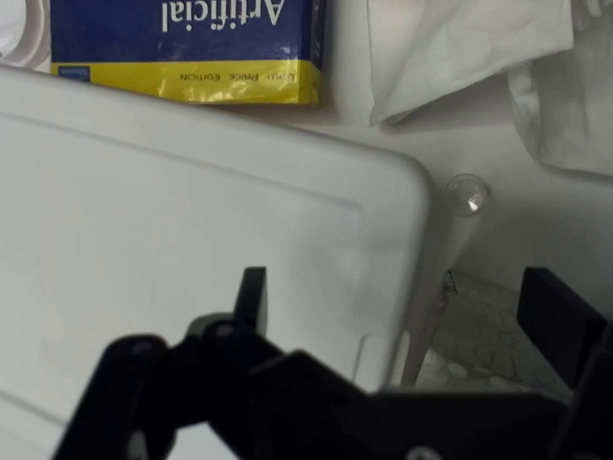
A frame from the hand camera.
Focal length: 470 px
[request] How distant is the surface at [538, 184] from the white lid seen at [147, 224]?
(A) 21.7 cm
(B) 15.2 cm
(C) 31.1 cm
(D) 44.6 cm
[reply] A
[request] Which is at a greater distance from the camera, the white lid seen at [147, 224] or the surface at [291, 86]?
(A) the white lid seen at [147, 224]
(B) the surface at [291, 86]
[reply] B
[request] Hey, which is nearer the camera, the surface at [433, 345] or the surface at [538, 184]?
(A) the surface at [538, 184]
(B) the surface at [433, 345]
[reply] B
